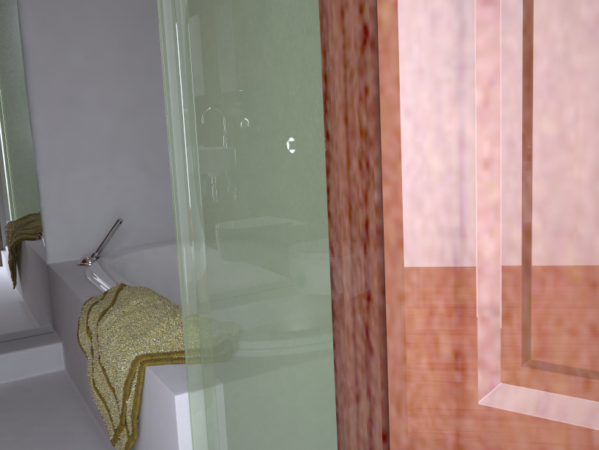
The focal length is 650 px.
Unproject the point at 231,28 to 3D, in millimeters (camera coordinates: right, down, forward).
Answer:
(-118, -344, 1134)

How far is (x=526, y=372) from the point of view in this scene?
0.52m

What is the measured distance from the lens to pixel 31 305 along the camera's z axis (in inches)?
118

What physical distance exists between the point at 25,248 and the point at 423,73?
277 cm

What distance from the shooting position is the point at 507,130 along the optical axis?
500 mm

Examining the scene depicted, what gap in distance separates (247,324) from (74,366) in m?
1.74

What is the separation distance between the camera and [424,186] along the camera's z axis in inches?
21.2

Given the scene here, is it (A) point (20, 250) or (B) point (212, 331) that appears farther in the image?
(A) point (20, 250)

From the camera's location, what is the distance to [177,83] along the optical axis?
4.56 feet

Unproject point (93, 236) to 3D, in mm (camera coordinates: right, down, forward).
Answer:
(-981, 54, 3111)

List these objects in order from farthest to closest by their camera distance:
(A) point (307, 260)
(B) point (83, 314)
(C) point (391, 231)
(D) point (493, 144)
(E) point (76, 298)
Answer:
(E) point (76, 298) → (B) point (83, 314) → (A) point (307, 260) → (C) point (391, 231) → (D) point (493, 144)

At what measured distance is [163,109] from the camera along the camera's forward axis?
10.5 ft

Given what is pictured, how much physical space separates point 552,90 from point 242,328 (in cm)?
89

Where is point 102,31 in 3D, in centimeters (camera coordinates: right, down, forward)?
(-91, -89, 302)

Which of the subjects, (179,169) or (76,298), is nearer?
(179,169)

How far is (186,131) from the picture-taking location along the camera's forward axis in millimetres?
1394

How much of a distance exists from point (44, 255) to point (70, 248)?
0.40 feet

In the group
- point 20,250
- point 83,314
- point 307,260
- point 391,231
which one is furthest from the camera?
point 20,250

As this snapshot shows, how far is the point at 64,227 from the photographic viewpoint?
304 cm

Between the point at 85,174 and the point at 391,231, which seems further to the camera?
the point at 85,174

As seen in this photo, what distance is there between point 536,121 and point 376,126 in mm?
157

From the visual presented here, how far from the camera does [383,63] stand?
0.54 meters

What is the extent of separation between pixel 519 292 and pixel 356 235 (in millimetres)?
178
